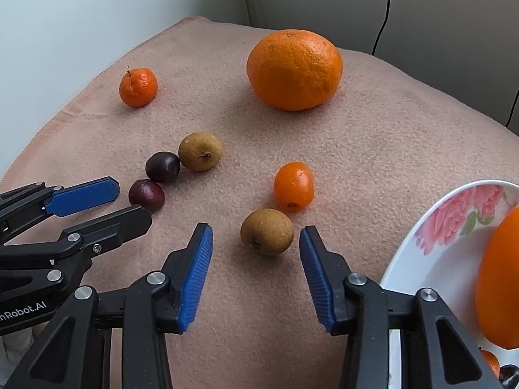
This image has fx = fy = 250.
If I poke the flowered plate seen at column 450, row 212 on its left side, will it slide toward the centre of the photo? no
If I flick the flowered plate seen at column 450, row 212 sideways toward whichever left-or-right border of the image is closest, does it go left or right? right
